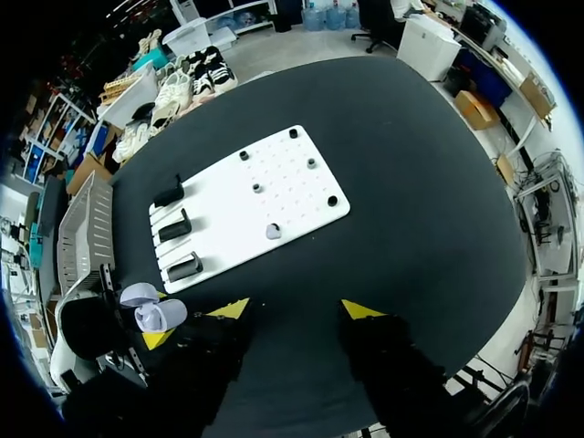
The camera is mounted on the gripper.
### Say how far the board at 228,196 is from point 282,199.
78 mm

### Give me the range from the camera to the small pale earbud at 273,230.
210 mm

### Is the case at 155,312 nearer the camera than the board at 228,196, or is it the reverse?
the case

